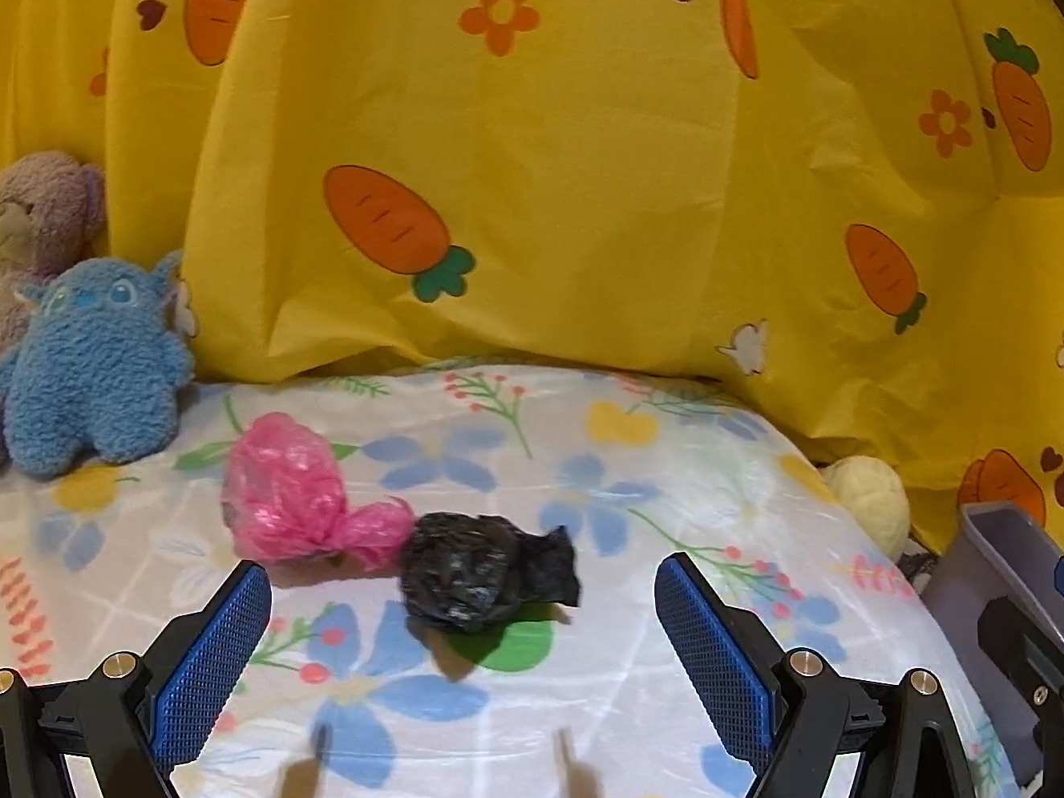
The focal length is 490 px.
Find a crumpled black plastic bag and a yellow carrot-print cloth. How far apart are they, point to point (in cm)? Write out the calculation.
Crumpled black plastic bag: at (482, 572), depth ≈ 20.6 cm
Yellow carrot-print cloth: at (549, 160), depth ≈ 34.7 cm
Offset in the image plane ≈ 28.7 cm
Depth offset = 34.7 - 20.6 = 14.1 cm
Total distance = √(offset in the image plane² + depth offset²) = √(28.7² + 14.1²) = 32.0 cm
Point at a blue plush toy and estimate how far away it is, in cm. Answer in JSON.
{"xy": [93, 368], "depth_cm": 30.3}
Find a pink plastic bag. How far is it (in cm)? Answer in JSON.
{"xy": [297, 494], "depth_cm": 22.9}
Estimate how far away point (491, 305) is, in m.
0.45
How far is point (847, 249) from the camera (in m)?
0.39
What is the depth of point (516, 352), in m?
0.47
